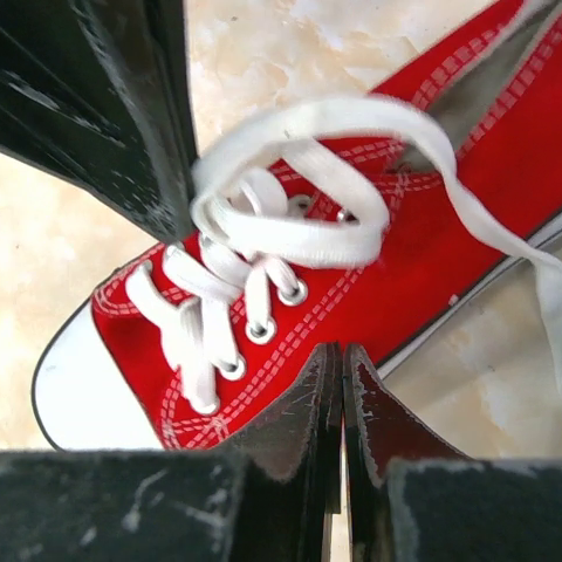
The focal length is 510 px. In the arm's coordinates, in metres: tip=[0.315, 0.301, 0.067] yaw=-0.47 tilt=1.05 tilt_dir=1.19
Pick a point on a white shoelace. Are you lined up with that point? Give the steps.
White shoelace: at (249, 221)
Going straight down, the gripper lands at: (358, 358)
Gap right in the picture ≈ -0.020 m
Gap up in the picture ≈ 0.033 m
Picture right, in the arm's axes = (cos(yaw), sin(yaw)) = (cos(-0.47), sin(-0.47)) = (0.892, -0.453)
Picture up, in the arm's axes = (-sin(yaw), cos(yaw)) = (0.453, 0.892)
Move = gap right × picture right + gap up × picture up = -0.020 × (0.892, -0.453) + 0.033 × (0.453, 0.892) = (-0.003, 0.038) m
Target = tip + move = (0.315, 0.301) + (-0.003, 0.038) = (0.312, 0.339) m
Distance to move = √((-0.003)² + 0.038²) = 0.038 m
Lined up (within 0.02 m)? 0.038 ≥ 0.02, so no
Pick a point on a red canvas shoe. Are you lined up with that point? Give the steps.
Red canvas shoe: at (508, 169)
Going straight down, the gripper lands at: (358, 358)
Gap right in the picture ≈ 0.049 m
Gap up in the picture ≈ 0.052 m
Picture right, in the arm's axes = (cos(yaw), sin(yaw)) = (cos(-0.47), sin(-0.47)) = (0.892, -0.453)
Picture up, in the arm's axes = (-sin(yaw), cos(yaw)) = (0.453, 0.892)
Move = gap right × picture right + gap up × picture up = 0.049 × (0.892, -0.453) + 0.052 × (0.453, 0.892) = (0.067, 0.024) m
Target = tip + move = (0.315, 0.301) + (0.067, 0.024) = (0.382, 0.325) m
Distance to move = √(0.067² + 0.024²) = 0.071 m
Lined up (within 0.02 m)? 0.071 ≥ 0.02, so no
